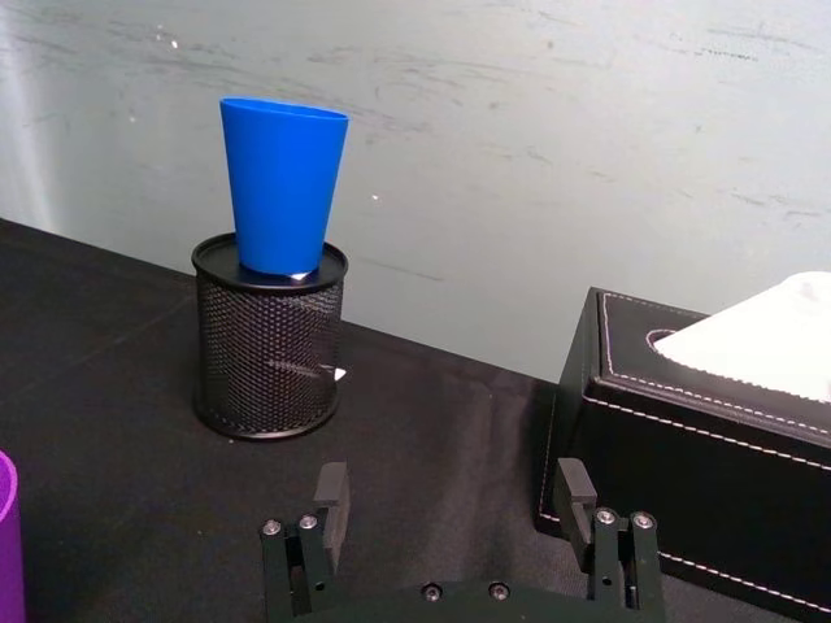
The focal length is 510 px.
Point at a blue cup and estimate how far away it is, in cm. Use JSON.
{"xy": [283, 148], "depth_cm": 23.5}
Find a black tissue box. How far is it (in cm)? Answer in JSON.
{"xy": [722, 457], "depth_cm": 21.8}
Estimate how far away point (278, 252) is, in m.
0.262
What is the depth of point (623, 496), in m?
0.242
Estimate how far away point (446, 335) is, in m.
0.718
